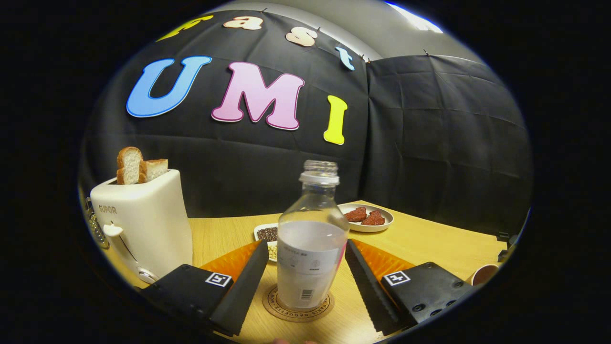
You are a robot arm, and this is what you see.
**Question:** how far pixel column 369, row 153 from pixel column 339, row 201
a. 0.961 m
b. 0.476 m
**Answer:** b.

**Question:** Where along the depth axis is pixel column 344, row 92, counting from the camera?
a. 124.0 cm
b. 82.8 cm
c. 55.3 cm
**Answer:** b.

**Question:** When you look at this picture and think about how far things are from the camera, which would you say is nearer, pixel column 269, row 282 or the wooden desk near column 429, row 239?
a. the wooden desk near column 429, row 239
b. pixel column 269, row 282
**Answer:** b.

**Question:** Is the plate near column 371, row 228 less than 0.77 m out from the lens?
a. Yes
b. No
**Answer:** a.

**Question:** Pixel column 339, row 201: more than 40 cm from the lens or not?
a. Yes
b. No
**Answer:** a.

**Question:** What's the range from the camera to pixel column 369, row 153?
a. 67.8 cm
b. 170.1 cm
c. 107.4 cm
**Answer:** c.

